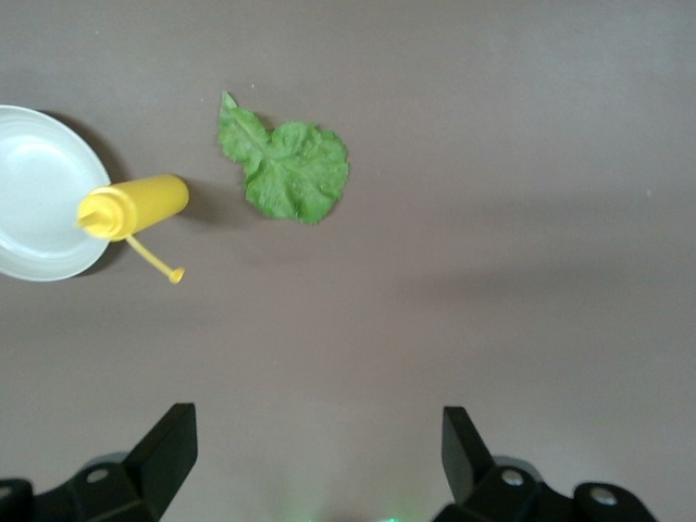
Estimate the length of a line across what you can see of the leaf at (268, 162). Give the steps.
True span ≈ 14.5 cm
Endpoints: (222, 146), (343, 189)
Span in the image = √((343 - 222)² + (189 - 146)²) = 128 px
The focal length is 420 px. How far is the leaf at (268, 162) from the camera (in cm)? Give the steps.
Depth = focal length × true span / span in the image = 420 × 14.5 / 128 = 47.6 cm
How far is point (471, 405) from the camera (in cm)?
59.1
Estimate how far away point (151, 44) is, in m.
0.447
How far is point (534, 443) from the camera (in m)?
0.611
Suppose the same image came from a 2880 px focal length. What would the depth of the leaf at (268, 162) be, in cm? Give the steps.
Depth = focal length × true span / span in the image = 2880 × 14.5 / 128 = 326.2 cm
